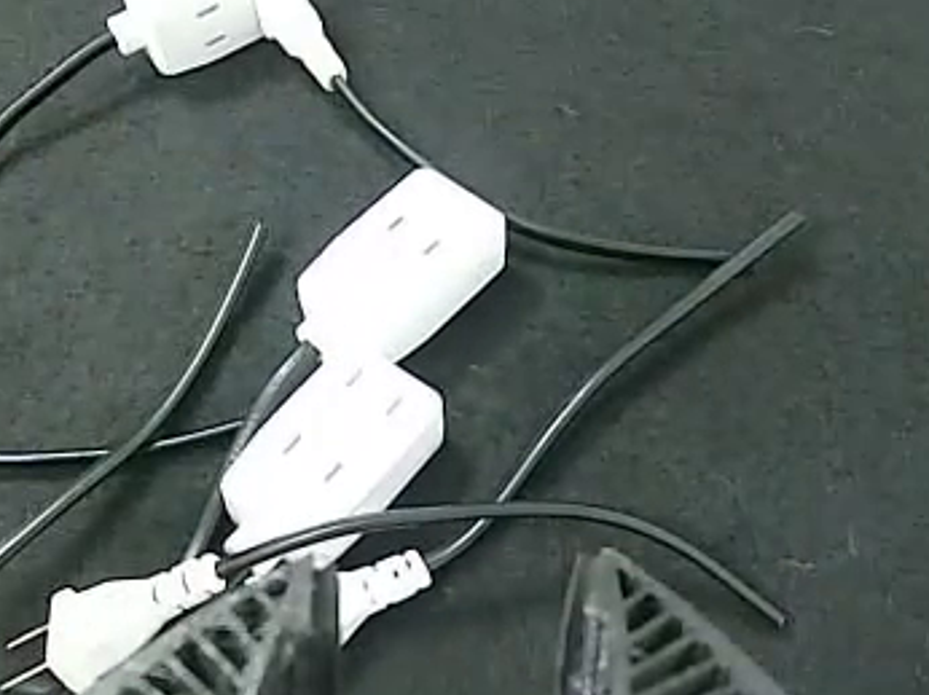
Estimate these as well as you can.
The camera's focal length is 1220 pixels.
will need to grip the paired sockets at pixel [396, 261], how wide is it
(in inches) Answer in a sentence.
Width-wise, the paired sockets at pixel [396, 261] comes in at 1.3 in.
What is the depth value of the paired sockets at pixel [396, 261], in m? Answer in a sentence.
Relative to the camera, the paired sockets at pixel [396, 261] sits at a depth of 0.290 m.
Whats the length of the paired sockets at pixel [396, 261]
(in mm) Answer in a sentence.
The maximum extent of the paired sockets at pixel [396, 261] is roughly 54 mm.
